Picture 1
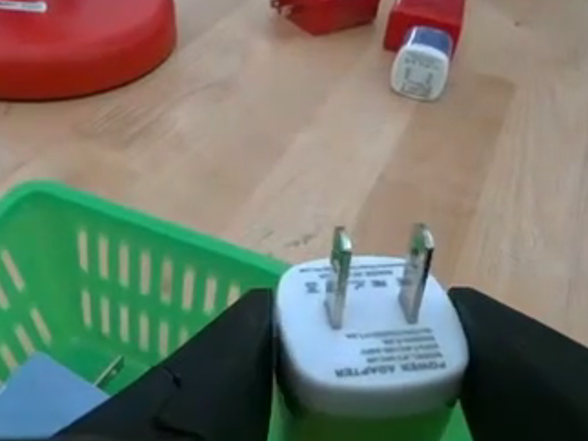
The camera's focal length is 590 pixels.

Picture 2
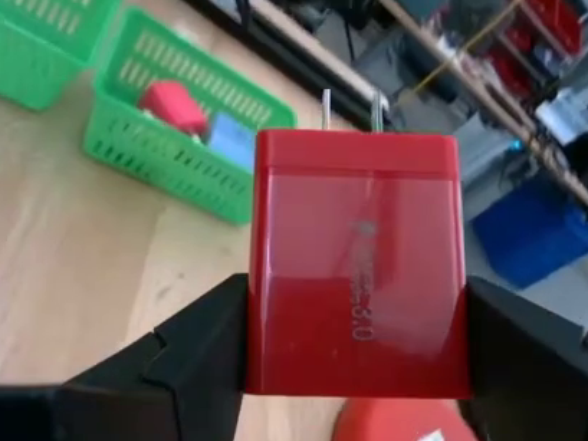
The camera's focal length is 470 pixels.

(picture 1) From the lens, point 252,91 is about 32.0cm away.
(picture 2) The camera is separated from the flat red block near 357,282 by 9.3cm.
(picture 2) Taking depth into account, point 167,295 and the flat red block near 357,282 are 20.8cm apart.
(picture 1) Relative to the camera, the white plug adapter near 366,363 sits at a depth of 8.4cm.
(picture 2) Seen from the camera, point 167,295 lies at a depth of 27.8cm.
